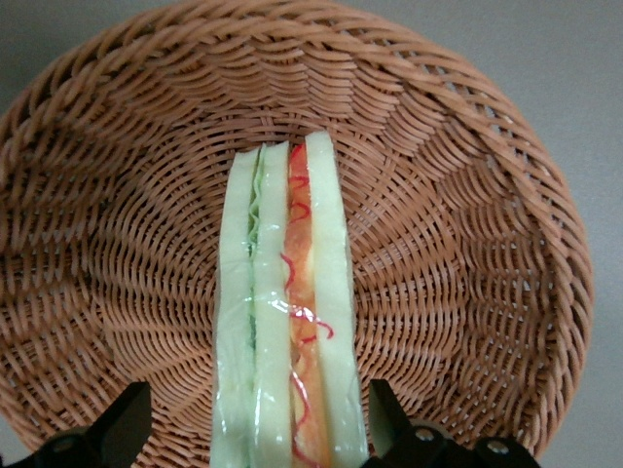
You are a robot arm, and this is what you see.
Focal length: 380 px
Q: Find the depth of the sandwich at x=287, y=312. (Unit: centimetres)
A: approx. 13.0 cm
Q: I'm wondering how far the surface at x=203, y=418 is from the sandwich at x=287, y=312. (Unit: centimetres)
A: approx. 15.7 cm
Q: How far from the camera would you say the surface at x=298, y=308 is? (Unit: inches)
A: approx. 5.1 in
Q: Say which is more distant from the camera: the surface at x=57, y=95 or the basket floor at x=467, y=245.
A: the basket floor at x=467, y=245
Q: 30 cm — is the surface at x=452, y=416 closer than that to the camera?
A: yep
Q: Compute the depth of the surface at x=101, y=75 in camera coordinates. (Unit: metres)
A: approx. 0.147 m
